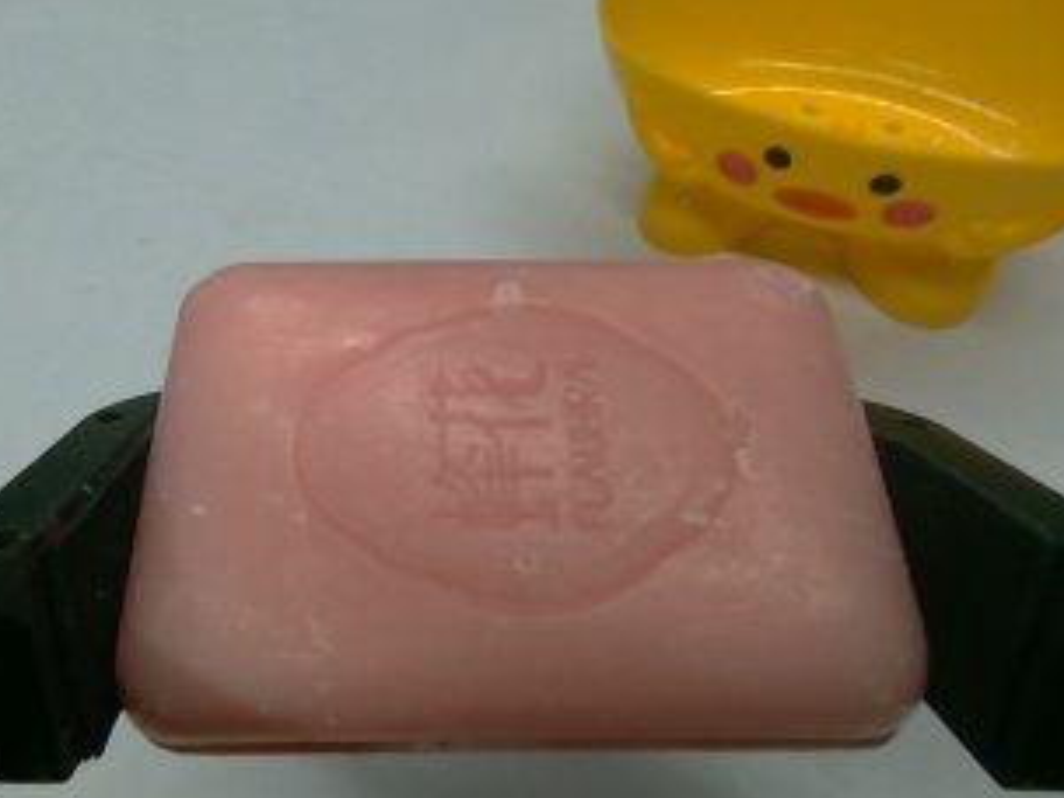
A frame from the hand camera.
1. Is the width of the pink soap bar near (516, 526) greater than 3 centimeters?
Yes
2. Seen from the camera, does the yellow oval dish near (841, 106) have to move closer or farther to get over to the pink soap bar near (516, 526)?
closer
3. Keeping the yellow oval dish near (841, 106) where it is, which way must the pink soap bar near (516, 526) be moved to reach it, right or left?
right
4. in the photo, does the pink soap bar near (516, 526) have to go down or up to get to the yellow oval dish near (841, 106)?
up
